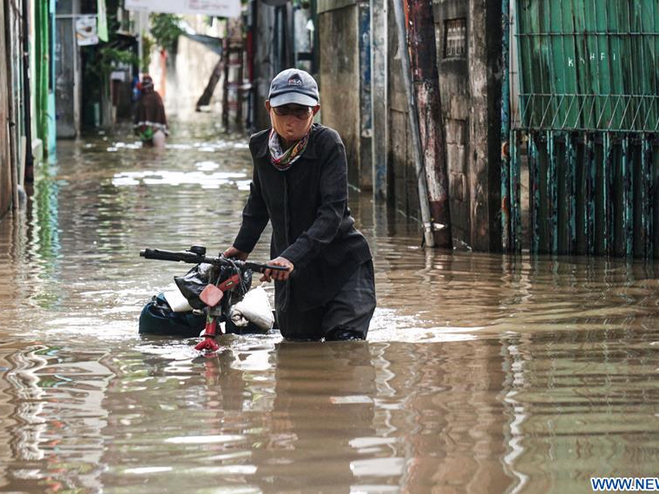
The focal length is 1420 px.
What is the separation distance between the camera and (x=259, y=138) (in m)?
6.56

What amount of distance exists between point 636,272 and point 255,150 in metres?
3.82

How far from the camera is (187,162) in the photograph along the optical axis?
2287 centimetres

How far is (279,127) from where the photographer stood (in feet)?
20.8

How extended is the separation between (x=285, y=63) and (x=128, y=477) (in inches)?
1036

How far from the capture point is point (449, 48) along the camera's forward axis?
1222cm

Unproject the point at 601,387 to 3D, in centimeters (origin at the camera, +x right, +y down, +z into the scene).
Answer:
(110, 57, 575)

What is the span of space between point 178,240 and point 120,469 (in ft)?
24.5

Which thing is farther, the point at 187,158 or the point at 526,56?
the point at 187,158

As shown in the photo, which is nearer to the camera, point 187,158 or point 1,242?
point 1,242

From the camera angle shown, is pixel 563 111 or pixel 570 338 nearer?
pixel 570 338

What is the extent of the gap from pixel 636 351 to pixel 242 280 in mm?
1868

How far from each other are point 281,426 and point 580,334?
96.1 inches

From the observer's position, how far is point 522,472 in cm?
447

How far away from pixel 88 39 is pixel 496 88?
70.8 feet

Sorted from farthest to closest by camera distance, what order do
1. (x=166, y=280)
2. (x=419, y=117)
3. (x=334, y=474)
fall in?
(x=419, y=117) → (x=166, y=280) → (x=334, y=474)

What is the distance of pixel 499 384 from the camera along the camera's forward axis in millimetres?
5899

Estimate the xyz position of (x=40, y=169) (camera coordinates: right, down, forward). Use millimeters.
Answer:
(-4292, -1147, 21069)

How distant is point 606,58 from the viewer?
1014cm

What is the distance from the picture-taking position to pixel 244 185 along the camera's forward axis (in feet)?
59.2

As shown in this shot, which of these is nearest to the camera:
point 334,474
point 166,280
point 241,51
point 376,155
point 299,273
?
point 334,474

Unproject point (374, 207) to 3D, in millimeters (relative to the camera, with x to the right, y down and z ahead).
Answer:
(489, -432, 15349)

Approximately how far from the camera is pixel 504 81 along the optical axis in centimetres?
1066
